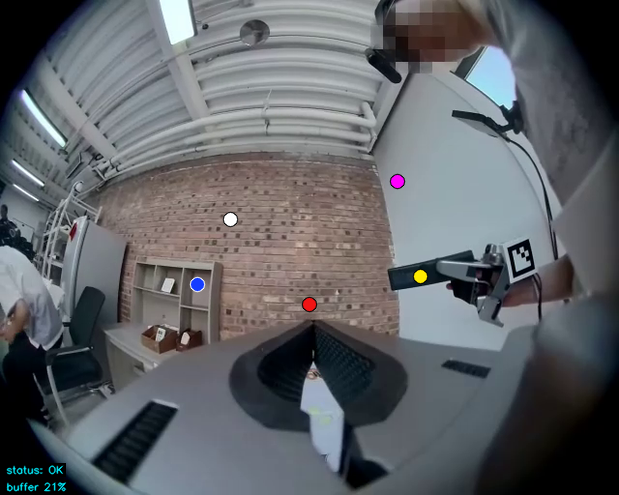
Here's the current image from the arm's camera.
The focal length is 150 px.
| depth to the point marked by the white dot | 1129 millimeters |
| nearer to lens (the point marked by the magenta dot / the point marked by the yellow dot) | The point marked by the yellow dot |
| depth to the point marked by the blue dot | 949 millimeters |
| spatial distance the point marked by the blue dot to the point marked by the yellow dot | 1317 millimeters |
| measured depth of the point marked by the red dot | 1010 millimeters |
